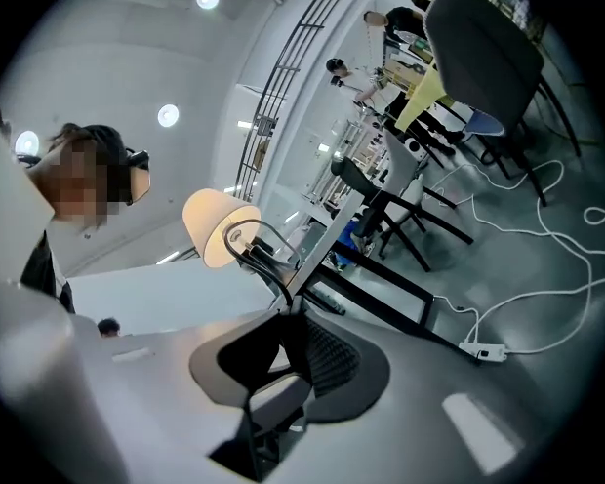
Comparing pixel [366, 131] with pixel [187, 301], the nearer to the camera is pixel [187, 301].
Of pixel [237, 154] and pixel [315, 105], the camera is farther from pixel [237, 154].
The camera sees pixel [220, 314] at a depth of 1.82 meters.
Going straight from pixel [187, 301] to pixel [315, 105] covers 4.19 meters.
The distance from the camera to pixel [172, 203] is 4.16 meters.
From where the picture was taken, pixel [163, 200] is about 3.83 meters away.
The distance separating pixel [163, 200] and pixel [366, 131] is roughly 6.22 meters.
